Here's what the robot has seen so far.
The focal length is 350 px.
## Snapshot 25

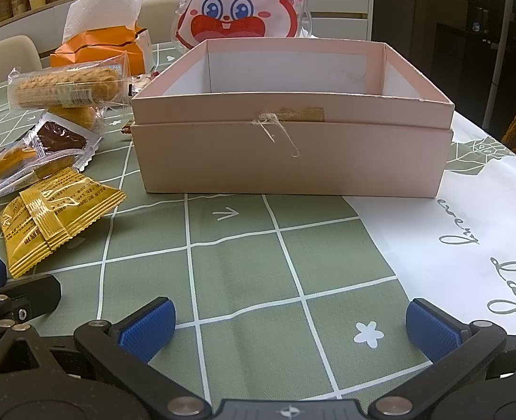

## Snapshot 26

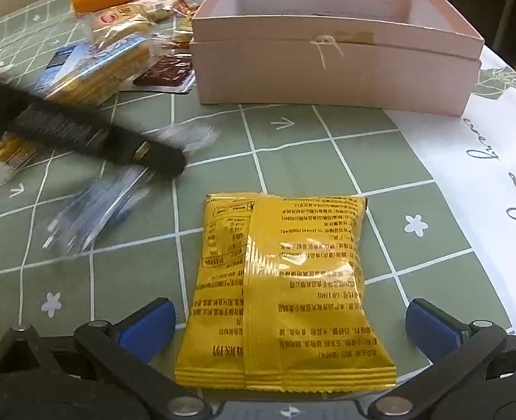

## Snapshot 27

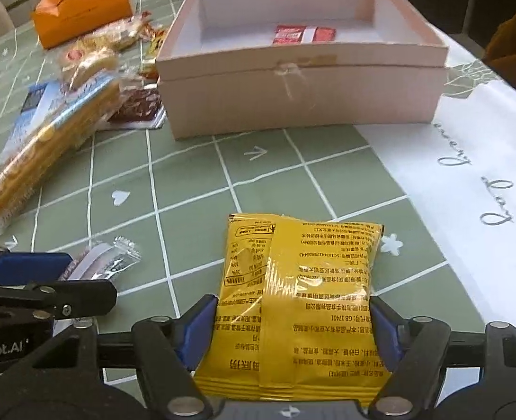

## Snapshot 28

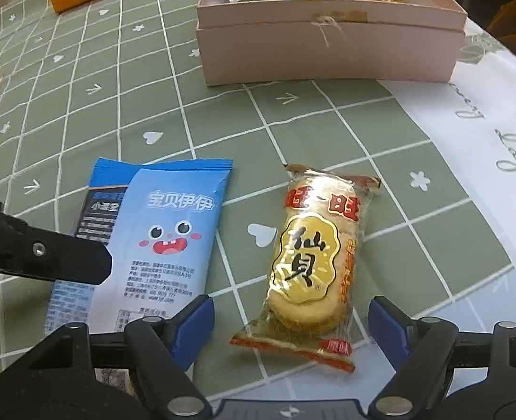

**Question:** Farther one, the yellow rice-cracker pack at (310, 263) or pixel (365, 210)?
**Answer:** pixel (365, 210)

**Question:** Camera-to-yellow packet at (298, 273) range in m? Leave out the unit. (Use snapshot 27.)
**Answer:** 0.132

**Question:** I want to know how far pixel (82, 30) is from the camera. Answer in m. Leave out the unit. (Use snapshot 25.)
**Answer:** 0.464

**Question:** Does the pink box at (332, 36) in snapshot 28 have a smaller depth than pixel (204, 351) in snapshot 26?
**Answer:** no

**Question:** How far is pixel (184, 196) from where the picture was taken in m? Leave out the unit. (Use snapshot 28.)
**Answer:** 0.196

